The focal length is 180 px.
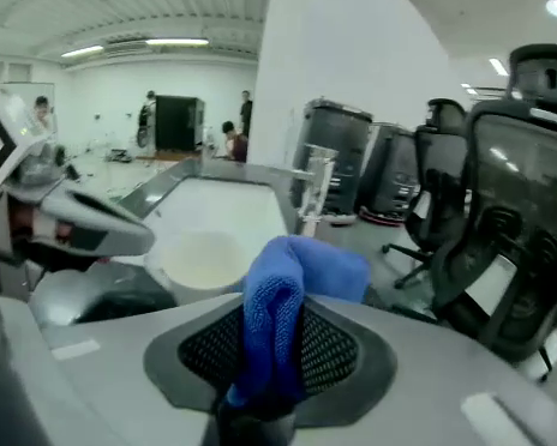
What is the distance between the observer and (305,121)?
1371 mm

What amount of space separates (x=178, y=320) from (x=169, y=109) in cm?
172.5

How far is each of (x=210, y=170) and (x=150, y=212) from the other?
36.5cm

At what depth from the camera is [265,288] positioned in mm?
91

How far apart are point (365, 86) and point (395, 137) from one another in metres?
0.704

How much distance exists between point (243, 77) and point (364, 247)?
4168 millimetres

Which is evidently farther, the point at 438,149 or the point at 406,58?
the point at 406,58

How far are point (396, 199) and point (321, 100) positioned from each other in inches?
51.27

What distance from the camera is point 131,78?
9.042ft

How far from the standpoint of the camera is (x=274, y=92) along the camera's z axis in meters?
1.043

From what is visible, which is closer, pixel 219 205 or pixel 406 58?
pixel 219 205

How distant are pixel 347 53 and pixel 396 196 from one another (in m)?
1.629

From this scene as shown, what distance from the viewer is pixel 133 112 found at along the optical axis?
10.369 ft

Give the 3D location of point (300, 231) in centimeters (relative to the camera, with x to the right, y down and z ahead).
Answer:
(4.9, 2.0, 39.9)

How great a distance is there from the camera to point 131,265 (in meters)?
0.210

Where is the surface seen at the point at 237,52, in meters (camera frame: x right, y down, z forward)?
(-0.907, -3.708, 2.911)

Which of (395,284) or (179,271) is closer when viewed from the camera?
(179,271)

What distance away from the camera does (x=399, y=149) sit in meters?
1.486

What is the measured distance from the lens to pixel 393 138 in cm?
147.5

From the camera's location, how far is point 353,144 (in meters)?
1.321

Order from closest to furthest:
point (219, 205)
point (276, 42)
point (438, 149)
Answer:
point (219, 205) → point (438, 149) → point (276, 42)

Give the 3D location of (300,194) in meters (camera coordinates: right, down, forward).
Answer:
(0.074, -0.094, 0.594)

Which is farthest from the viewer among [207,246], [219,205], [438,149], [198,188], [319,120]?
[319,120]
